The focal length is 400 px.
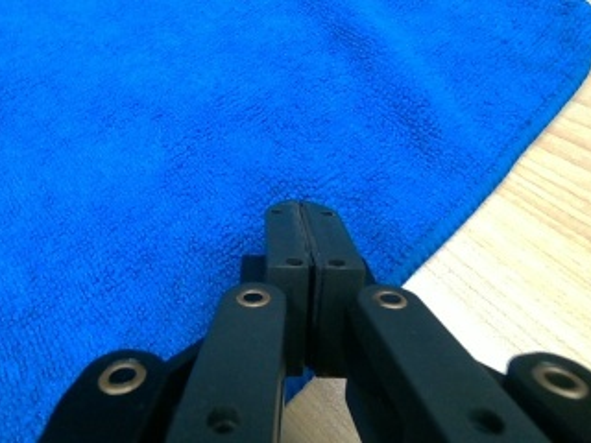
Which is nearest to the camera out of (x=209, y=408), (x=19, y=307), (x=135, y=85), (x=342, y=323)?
(x=209, y=408)

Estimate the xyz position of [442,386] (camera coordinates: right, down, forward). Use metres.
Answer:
(0.019, 0.021, 0.053)

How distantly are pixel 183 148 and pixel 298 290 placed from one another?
76 millimetres

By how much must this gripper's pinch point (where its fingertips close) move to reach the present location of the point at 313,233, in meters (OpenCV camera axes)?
(0.004, -0.004, -0.024)

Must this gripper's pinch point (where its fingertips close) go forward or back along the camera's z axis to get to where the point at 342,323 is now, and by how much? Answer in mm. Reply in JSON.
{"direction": "back", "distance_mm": 35}

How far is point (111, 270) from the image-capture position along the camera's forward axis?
11.3 centimetres

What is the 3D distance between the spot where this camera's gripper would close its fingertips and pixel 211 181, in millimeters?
36

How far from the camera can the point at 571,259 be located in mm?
121

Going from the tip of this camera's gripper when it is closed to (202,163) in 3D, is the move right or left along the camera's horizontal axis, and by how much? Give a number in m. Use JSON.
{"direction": "left", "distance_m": 0.031}

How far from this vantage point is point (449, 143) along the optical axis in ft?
0.45

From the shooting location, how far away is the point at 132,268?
0.371 ft

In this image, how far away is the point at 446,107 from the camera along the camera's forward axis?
143 mm

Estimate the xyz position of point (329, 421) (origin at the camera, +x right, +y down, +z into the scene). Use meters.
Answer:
(0.008, 0.051, 0.102)

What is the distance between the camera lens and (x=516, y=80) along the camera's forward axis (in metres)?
0.15

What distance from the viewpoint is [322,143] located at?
13.5 centimetres

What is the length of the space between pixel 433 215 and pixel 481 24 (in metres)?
0.09

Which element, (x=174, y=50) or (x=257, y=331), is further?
(x=174, y=50)

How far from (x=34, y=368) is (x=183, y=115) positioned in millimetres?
90

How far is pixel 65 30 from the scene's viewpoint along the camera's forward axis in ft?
0.51

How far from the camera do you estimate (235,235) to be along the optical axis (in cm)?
10.7

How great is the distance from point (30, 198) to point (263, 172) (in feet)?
0.25

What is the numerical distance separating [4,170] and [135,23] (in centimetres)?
7.7

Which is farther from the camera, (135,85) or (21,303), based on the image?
(135,85)

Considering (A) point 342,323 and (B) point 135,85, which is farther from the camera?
(B) point 135,85

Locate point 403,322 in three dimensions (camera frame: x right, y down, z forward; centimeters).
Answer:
(1.7, 1.6, 6.5)

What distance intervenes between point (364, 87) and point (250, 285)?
99 mm

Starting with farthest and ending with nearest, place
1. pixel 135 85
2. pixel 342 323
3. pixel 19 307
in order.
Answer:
pixel 135 85, pixel 19 307, pixel 342 323
